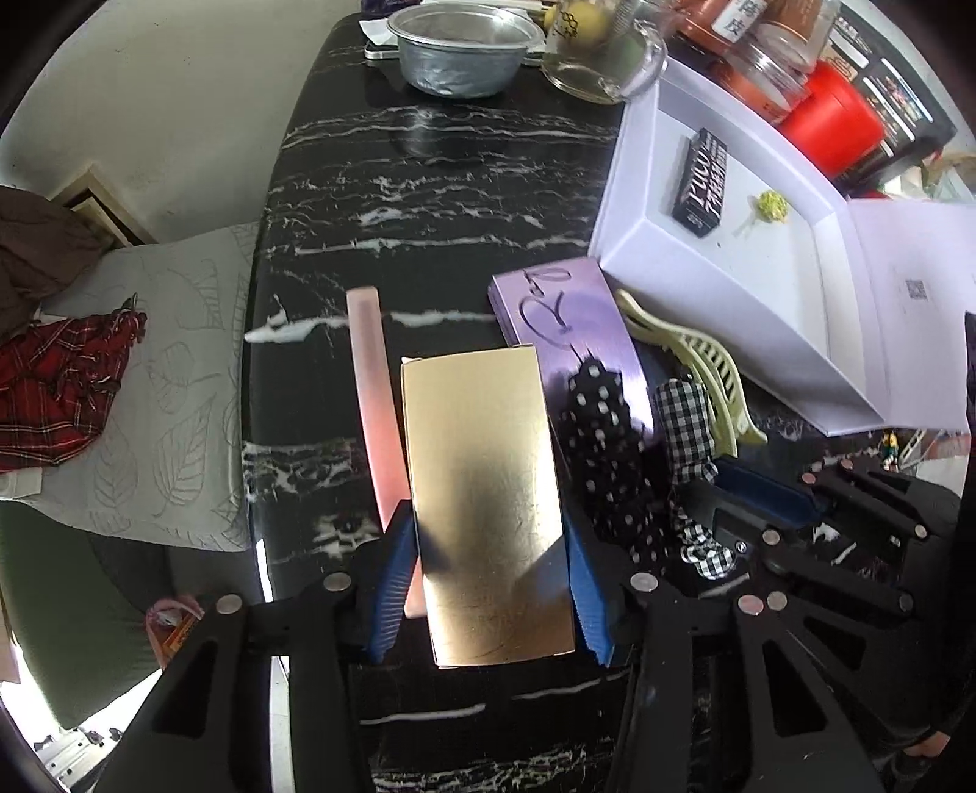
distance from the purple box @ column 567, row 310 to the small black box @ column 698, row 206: 0.122 m.
